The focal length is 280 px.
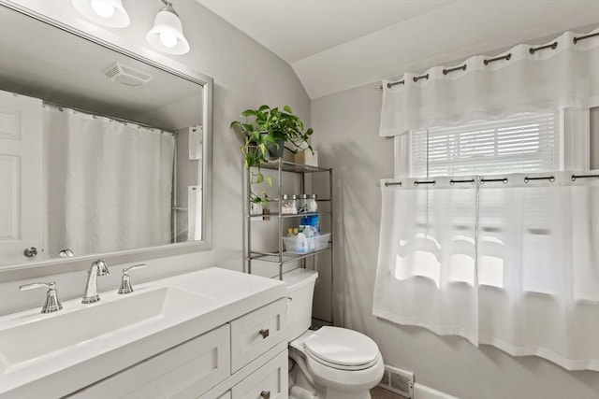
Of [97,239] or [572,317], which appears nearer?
[97,239]

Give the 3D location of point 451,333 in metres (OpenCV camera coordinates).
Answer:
(0.90, 0.79, 1.67)

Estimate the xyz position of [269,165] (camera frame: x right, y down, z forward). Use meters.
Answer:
(-0.19, -0.22, 1.79)

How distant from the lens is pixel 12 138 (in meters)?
0.91

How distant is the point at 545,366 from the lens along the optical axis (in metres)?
1.45

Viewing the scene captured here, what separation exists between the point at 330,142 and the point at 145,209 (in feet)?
4.72

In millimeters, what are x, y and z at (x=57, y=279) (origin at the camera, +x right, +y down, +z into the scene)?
(-847, 282, 983)

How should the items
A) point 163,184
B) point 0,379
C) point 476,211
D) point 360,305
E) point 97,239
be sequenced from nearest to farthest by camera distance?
1. point 0,379
2. point 97,239
3. point 163,184
4. point 476,211
5. point 360,305

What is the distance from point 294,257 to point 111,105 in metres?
1.26

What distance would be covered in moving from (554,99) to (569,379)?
1408 millimetres

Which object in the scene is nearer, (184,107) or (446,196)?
(184,107)

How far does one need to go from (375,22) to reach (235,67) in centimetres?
88

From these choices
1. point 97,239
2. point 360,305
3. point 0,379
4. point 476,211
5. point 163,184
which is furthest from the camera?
point 360,305

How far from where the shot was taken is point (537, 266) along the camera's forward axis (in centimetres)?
145

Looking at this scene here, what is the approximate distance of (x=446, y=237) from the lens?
168 centimetres

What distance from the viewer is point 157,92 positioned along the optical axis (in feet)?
4.32

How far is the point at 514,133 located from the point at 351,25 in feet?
3.71

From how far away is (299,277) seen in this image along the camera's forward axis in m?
1.85

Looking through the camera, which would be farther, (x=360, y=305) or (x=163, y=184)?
(x=360, y=305)

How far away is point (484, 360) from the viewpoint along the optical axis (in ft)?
5.27

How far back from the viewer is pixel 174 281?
1229 millimetres

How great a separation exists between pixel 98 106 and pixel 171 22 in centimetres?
45

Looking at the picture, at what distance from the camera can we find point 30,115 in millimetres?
950
